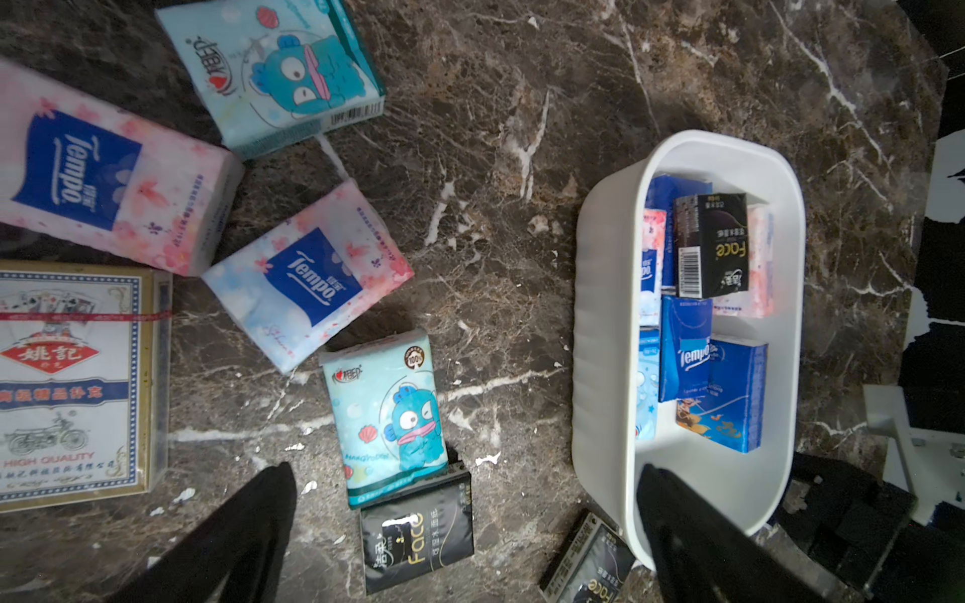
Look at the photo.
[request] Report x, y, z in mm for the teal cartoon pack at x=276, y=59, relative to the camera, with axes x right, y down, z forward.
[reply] (-83, -92, 142)
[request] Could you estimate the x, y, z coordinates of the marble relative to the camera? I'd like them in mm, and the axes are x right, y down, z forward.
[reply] (43, -123, 225)
